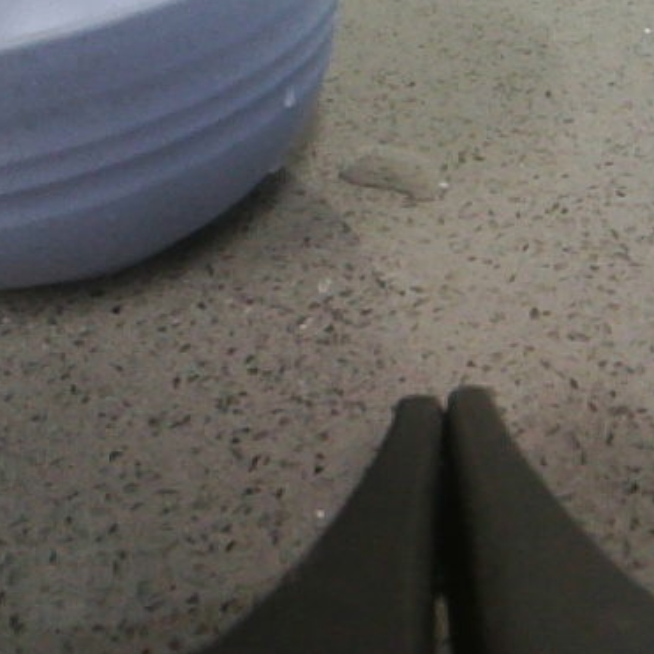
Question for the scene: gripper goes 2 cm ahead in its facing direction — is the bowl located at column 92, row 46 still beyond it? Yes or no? Yes
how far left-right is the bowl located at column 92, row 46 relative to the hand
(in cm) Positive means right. -5.6
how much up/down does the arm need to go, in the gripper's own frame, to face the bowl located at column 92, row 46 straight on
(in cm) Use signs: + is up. 4.9
